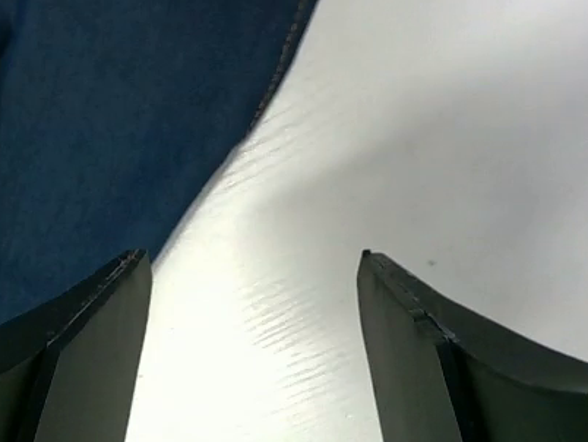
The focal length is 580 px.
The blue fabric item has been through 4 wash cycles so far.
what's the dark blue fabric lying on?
a shiny white surface
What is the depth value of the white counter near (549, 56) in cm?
It's roughly 23.2 cm from the lens.
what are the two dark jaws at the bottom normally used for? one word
gripping
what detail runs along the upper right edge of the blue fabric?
A line of stitching runs along that edge.
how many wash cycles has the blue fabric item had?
4 wash cycles
